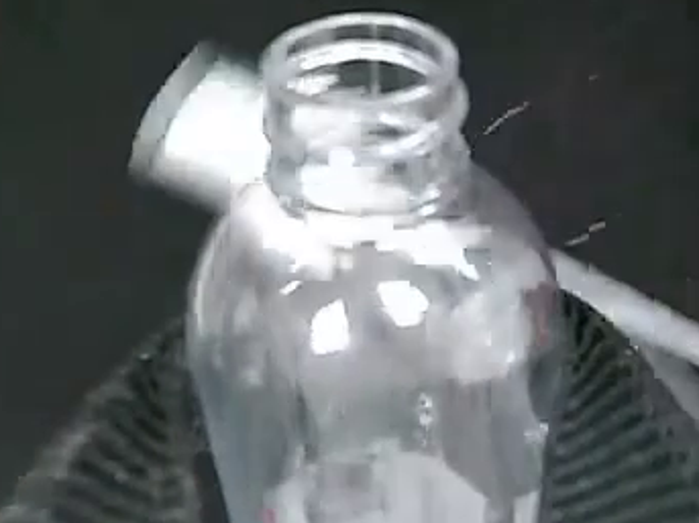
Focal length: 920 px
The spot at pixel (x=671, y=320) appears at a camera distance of 18 centimetres.
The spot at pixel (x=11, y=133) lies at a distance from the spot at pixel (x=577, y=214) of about 11 centimetres.
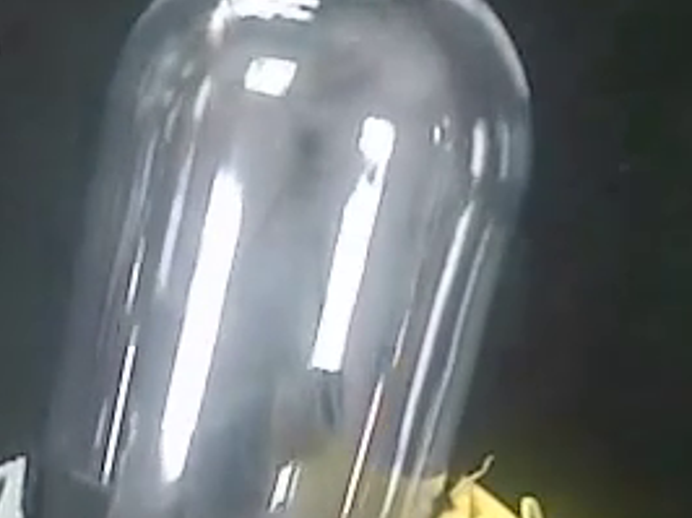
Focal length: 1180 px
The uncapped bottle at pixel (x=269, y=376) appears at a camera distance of 11 centimetres.
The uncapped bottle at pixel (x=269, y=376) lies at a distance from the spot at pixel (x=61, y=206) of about 7 centimetres.
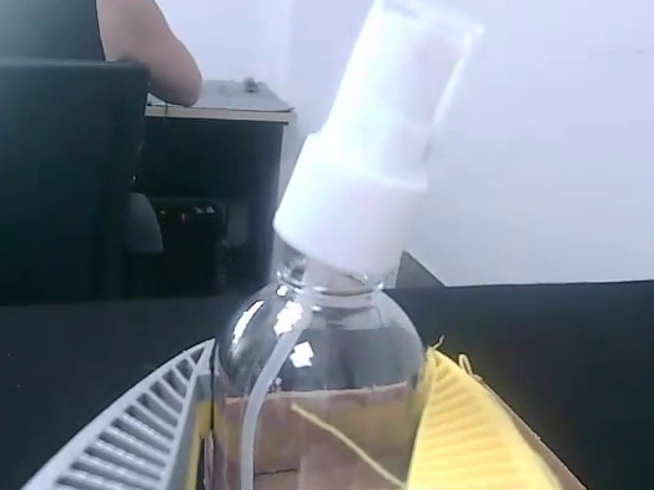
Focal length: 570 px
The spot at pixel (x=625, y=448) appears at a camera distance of 39 centimetres.
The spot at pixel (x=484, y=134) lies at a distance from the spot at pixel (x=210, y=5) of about 108 centimetres.
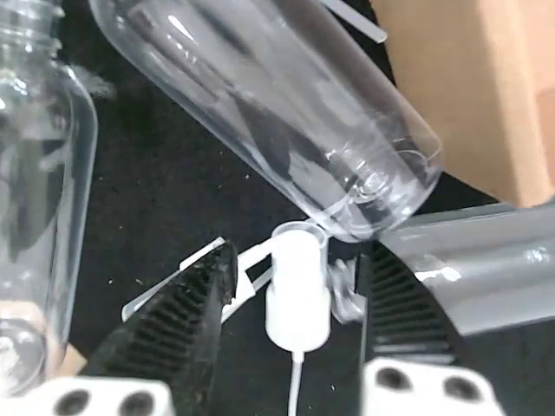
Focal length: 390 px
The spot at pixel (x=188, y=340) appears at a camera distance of 9 centimetres.
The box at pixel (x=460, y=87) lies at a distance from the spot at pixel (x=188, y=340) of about 9 centimetres.
